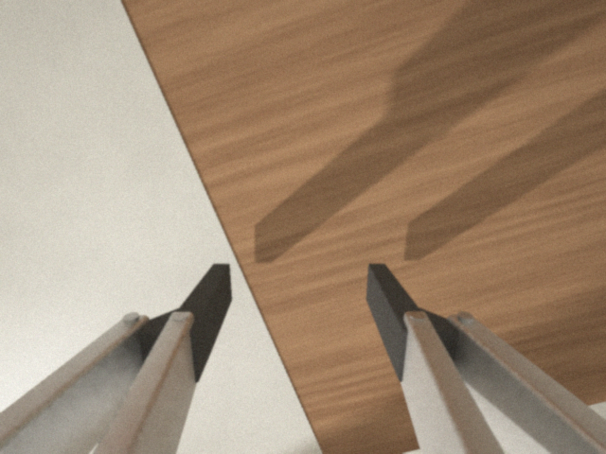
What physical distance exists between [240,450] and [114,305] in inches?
4.49

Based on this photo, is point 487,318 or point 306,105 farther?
point 487,318

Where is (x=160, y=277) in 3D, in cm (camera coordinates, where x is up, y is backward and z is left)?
(-2.5, -16.0, 7.1)

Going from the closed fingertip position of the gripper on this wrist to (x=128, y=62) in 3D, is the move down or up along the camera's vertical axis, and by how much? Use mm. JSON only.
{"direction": "up", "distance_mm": 94}

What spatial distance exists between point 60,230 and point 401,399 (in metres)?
0.20

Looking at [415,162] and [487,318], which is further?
[487,318]

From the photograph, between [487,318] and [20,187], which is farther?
[487,318]

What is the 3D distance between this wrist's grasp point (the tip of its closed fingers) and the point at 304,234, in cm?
2.3

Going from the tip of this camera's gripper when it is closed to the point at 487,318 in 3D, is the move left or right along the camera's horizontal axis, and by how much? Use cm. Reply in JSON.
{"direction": "right", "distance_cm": 10.0}

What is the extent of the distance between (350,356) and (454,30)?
16.2cm

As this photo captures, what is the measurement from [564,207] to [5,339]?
0.952ft

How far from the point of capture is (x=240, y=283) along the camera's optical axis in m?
0.16

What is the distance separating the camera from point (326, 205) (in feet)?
0.50

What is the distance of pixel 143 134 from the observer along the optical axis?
141 millimetres

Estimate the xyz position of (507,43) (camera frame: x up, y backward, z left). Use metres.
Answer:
(0.077, -0.135, -0.086)

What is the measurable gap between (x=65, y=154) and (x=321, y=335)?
0.490 ft

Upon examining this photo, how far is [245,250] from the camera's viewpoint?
0.517ft

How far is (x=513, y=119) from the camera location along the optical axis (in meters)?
0.14

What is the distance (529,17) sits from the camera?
13.2 centimetres

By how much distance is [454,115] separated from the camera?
0.14m

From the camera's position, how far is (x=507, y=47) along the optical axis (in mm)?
135

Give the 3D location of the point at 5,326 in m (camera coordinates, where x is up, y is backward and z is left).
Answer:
(-0.052, -0.166, 0.154)

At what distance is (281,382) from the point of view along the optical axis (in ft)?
0.59

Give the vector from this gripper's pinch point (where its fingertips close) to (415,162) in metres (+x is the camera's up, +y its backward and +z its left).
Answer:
(0.056, 0.002, -0.053)

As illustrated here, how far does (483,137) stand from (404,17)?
6.2 centimetres
